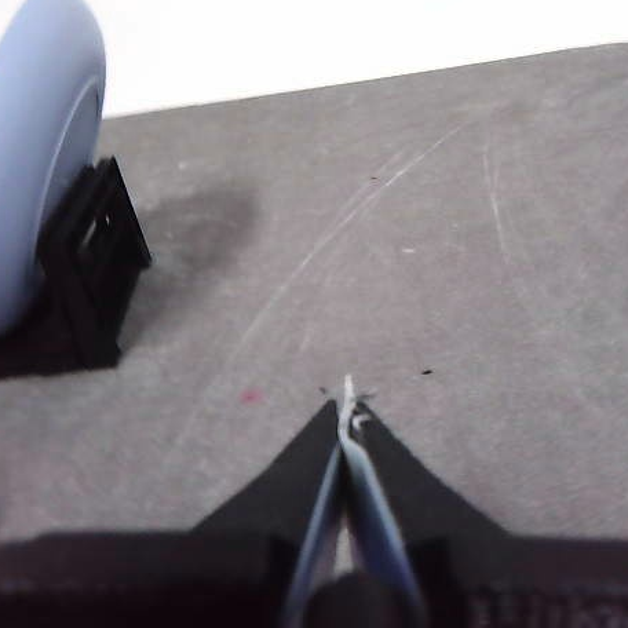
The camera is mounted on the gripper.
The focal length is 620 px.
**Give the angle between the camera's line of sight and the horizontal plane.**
36 degrees

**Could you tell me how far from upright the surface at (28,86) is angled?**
8 degrees

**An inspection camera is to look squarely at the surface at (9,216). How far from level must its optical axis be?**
15 degrees

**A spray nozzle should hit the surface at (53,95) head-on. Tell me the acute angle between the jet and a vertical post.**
77 degrees

